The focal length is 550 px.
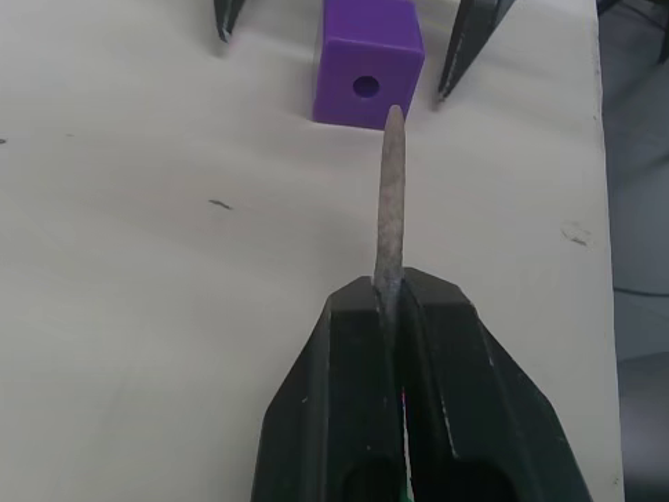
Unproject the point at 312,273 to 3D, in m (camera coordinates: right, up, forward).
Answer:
(-0.005, -0.005, 0.129)

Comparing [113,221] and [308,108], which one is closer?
[113,221]

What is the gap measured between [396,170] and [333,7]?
2.82 inches

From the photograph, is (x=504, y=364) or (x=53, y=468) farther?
(x=53, y=468)

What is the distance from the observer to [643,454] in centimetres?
29.0

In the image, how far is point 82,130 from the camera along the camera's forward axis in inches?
5.84

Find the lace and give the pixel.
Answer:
(389, 207)

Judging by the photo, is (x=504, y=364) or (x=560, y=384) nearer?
(x=504, y=364)

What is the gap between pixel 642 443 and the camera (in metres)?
0.291

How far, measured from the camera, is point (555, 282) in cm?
14.1

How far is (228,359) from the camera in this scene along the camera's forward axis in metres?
0.113

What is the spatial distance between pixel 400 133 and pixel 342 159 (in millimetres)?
42

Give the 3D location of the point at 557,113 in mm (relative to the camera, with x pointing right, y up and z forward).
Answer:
(78, 48, 186)

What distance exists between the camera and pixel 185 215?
0.439 feet

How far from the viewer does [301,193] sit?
0.473 ft

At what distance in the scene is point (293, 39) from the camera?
0.613ft

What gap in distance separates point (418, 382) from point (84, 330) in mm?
77
